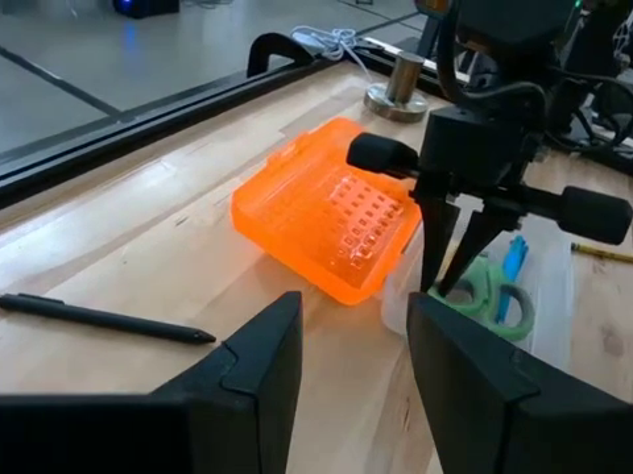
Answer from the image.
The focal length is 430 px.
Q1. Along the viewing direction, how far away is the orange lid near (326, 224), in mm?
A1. 392 millimetres

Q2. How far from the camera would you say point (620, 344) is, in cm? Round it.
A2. 36 centimetres

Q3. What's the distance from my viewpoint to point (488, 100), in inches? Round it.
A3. 10 inches

